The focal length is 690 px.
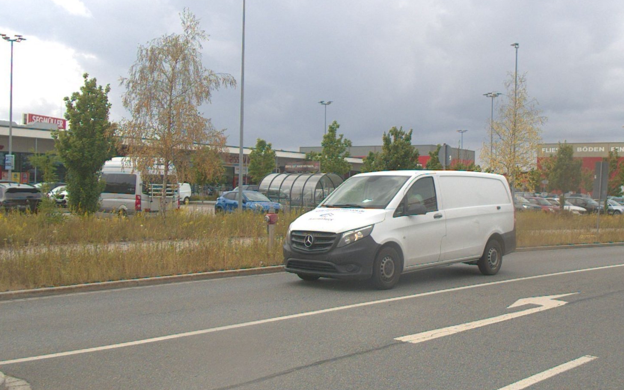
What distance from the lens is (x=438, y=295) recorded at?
9.83 metres

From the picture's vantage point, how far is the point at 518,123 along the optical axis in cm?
3243

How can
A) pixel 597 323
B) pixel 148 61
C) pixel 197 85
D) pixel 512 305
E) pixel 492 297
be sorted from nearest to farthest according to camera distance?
pixel 597 323 → pixel 512 305 → pixel 492 297 → pixel 148 61 → pixel 197 85

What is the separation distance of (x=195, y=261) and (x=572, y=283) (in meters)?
6.64

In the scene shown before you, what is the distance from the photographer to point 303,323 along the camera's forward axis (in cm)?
793

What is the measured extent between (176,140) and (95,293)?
33.9 ft

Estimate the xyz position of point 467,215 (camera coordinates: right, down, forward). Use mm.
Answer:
(2787, 357, 12325)

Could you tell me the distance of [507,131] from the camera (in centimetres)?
3427

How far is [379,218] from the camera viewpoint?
11.1m

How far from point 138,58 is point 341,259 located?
11125 mm

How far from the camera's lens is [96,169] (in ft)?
83.4

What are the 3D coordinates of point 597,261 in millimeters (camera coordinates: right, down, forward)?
(6596, 1472, 15719)

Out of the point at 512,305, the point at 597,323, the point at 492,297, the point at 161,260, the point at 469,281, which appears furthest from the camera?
the point at 161,260

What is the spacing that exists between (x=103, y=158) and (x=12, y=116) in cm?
2374

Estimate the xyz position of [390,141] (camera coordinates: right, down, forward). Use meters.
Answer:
(4.12, -2.70, 36.06)

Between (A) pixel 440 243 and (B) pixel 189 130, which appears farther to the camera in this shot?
(B) pixel 189 130

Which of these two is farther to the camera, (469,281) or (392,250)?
(469,281)

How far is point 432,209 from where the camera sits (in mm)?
11612

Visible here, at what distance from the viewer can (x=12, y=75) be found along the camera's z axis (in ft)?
149

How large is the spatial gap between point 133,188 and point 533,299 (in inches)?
817

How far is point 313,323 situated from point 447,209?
190 inches

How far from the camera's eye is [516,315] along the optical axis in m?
8.41

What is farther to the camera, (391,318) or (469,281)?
(469,281)
